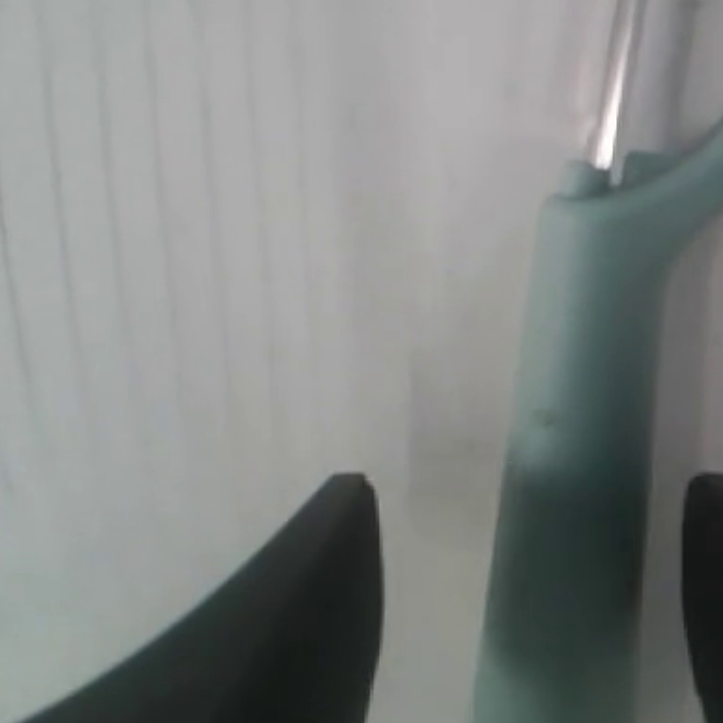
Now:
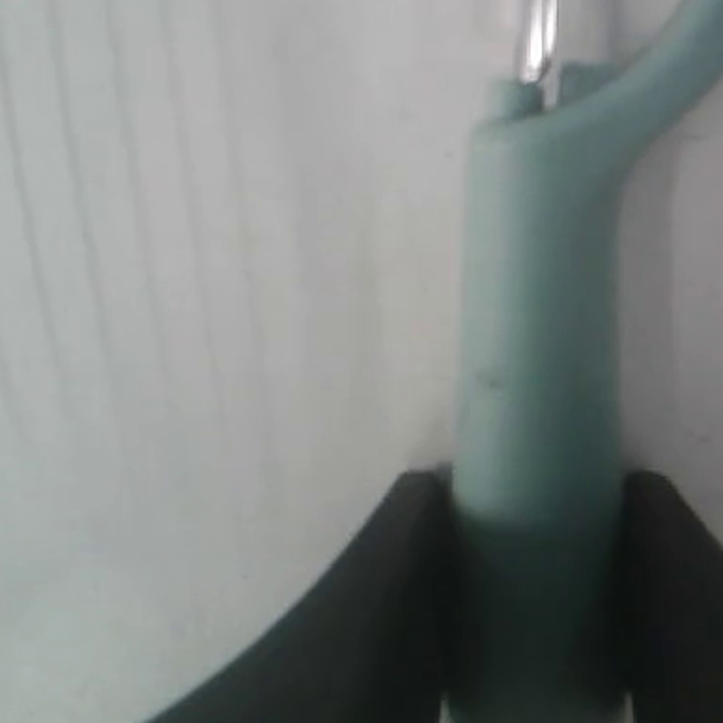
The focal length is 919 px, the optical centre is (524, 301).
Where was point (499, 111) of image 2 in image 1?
[571, 190]
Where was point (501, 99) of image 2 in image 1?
[573, 181]
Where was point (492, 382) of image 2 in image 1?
[552, 420]
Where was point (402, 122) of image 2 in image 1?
[483, 193]
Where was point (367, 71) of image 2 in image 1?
[455, 149]
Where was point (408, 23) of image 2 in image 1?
[493, 109]
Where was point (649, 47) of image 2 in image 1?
[701, 136]
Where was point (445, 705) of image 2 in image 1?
moved
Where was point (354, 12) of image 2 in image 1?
[446, 98]
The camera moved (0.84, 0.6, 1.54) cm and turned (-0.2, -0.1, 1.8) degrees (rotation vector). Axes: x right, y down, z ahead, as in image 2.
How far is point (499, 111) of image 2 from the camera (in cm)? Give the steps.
Same point in image 1: (571, 190)
Lens distortion: small
Corrected for the turn = (571, 190) rotated by (0.2, 0.1, -1.8) degrees = (569, 185)
Parallax in y = 185 - 111 = 74 px
Pixels from centre = 185 - 301 = -116 px
Depth = (focal length · move down - pixels from centre · move ahead) / parallax = (919 · 0.6 - (-116) · 1.54) / 74 = (551.4 - (-178.64)) / 74 = 730.04 / 74 = 9.9 cm
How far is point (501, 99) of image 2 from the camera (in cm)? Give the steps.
Same point in image 1: (573, 181)
Lens distortion: small
Corrected for the turn = (573, 181) rotated by (0.2, 0.1, -1.8) degrees = (571, 176)
Parallax in y = 176 - 99 = 77 px
Pixels from centre = 176 - 301 = -125 px
Depth = (focal length · move down - pixels from centre · move ahead) / parallax = (919 · 0.6 - (-125) · 1.54) / 77 = (551.4 - (-192.5)) / 77 = 743.9 / 77 = 9.7 cm
